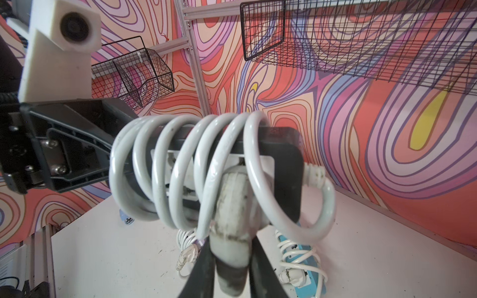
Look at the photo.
Give the two-axis move, ignoring depth, that centers the gripper on the strip seen at (x=286, y=154).
A) right: 28 mm, down: 48 mm
B) left: 28 mm, down: 48 mm
C) left: 28 mm, up: 48 mm
D) right: 28 mm, up: 48 mm
D) right: 28 mm, up: 48 mm
fingertips to the strip seen at (x=286, y=154), forward component along the gripper's axis only?
12 mm
